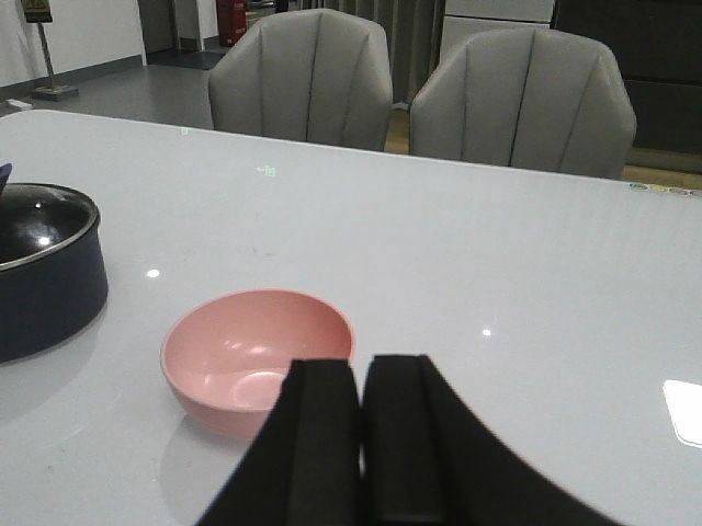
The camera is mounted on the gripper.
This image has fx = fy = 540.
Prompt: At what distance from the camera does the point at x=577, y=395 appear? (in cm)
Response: 43.6 cm.

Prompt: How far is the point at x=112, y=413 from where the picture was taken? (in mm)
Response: 399 mm.

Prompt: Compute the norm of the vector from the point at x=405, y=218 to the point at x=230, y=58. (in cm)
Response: 86.3 cm.

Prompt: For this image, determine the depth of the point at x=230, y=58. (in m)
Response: 1.359 m.

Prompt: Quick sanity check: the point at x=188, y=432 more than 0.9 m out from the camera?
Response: No.

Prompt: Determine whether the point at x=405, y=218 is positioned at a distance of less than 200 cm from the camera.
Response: Yes.

